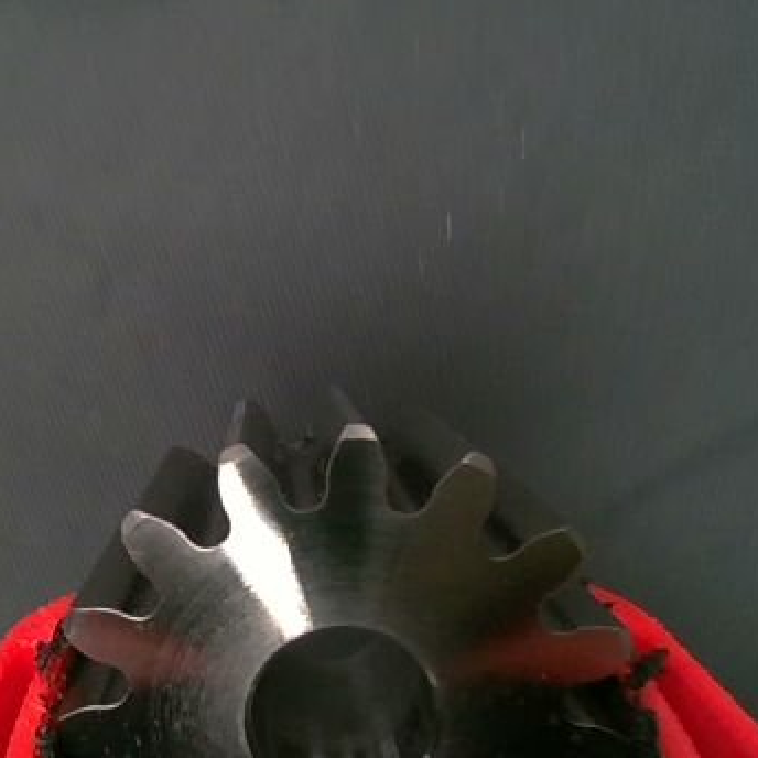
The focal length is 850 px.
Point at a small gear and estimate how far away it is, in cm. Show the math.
Pixel: (239, 690)
Edge pixels: (71, 614), (585, 738)
Span in the image = √((585 - 71)² + (738 - 614)²) = 529 px
Real span ≈ 4.5 cm
Distance from the camera = focal length · real span / span in the image = 850 · 4.5 / 529 = 7.2 cm
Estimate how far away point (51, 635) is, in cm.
7.9
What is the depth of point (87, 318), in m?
0.14
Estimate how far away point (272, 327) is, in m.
0.14
